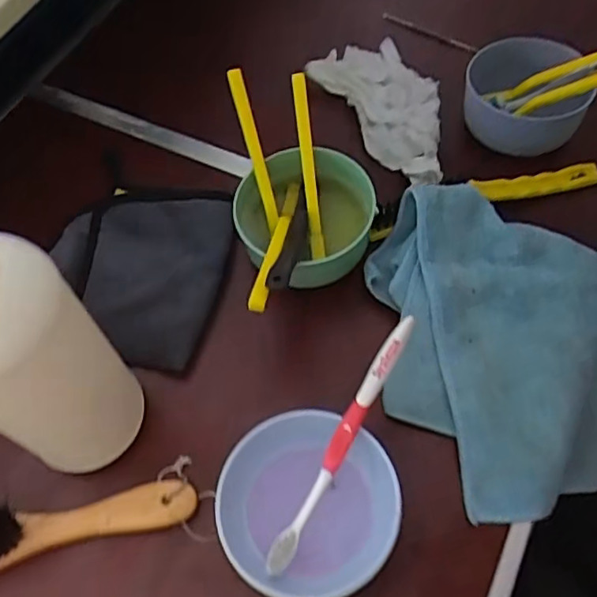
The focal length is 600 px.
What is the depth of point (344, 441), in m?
0.382
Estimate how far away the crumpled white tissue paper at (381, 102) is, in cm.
58.3
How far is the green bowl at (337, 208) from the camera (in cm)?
51.2
